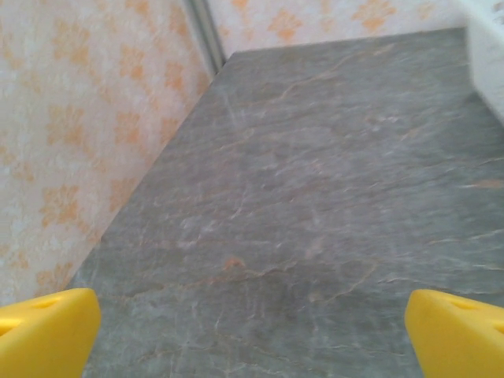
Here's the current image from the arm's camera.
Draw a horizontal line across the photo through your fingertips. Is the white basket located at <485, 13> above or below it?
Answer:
above
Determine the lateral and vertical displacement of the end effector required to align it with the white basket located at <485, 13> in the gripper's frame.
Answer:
19 cm right; 9 cm up
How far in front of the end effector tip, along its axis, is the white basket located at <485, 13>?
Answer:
23 cm
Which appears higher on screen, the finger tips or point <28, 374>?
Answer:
the finger tips
